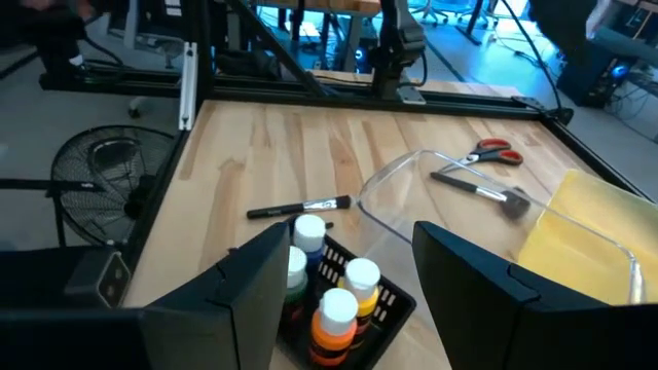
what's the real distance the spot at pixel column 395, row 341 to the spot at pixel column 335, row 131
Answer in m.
0.381 metres.
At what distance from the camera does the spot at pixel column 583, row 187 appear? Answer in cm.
48.1 centimetres.
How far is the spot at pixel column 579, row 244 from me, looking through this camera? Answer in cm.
37.2 centimetres.
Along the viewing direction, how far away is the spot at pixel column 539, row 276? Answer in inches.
2.7 inches.
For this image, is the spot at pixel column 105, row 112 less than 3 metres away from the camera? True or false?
True.
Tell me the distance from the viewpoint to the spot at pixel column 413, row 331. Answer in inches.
13.2 inches.
